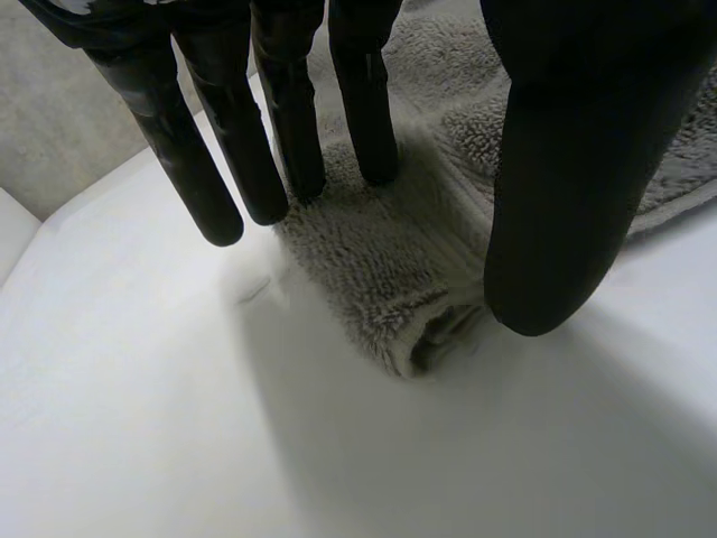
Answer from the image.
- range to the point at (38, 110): 23 in
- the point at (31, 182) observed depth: 24 in
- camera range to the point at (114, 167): 26 in
